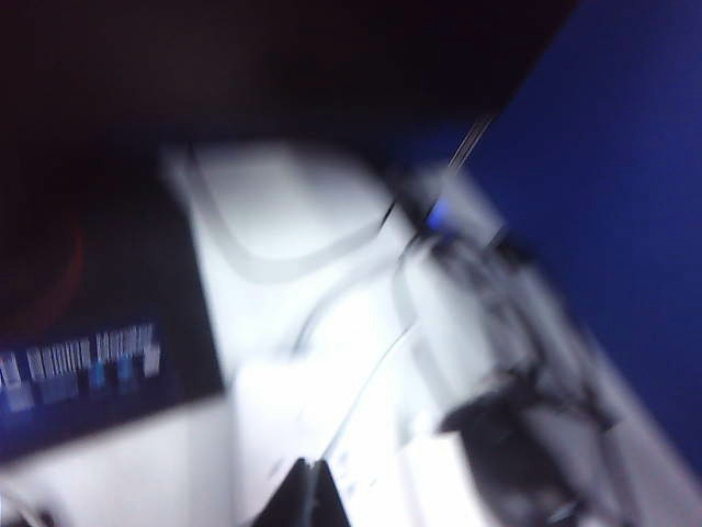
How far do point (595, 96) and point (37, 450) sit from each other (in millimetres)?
491

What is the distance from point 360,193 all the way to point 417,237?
0.069 meters

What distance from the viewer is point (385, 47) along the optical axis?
0.802 feet

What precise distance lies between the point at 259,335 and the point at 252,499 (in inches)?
4.41

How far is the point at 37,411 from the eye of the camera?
0.862ft

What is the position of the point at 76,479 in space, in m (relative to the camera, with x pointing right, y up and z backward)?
(-0.147, -0.111, -0.258)

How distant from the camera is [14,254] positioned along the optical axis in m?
0.289

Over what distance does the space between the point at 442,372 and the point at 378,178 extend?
21.4cm

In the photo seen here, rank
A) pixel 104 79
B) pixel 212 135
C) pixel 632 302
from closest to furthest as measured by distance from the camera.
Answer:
pixel 104 79
pixel 212 135
pixel 632 302

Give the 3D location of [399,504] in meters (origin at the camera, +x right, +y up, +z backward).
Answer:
(0.022, -0.135, -0.281)

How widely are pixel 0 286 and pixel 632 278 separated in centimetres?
47.7

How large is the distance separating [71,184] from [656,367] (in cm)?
49.0

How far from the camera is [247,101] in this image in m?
0.234

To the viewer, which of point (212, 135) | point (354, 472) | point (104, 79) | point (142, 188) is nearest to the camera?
point (104, 79)

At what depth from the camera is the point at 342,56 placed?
23.7cm

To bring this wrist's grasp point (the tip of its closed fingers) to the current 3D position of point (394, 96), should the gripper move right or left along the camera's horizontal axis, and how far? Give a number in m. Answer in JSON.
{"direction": "right", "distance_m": 0.028}

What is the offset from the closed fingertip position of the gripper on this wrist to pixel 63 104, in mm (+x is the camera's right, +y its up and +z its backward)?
(-106, 100, -100)

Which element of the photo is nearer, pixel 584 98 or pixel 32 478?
pixel 32 478

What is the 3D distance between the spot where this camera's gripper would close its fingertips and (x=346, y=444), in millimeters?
210

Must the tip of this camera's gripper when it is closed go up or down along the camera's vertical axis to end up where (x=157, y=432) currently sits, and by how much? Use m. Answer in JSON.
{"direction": "down", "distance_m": 0.057}

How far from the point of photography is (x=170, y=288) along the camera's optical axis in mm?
333

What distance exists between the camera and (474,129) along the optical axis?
1.913 ft

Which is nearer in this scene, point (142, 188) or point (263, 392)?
point (263, 392)

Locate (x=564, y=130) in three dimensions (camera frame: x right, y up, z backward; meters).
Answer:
(0.198, 0.131, -0.486)

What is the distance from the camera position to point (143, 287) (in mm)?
325

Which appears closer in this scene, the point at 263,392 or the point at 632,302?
the point at 263,392

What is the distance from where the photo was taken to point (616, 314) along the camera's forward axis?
0.463 m
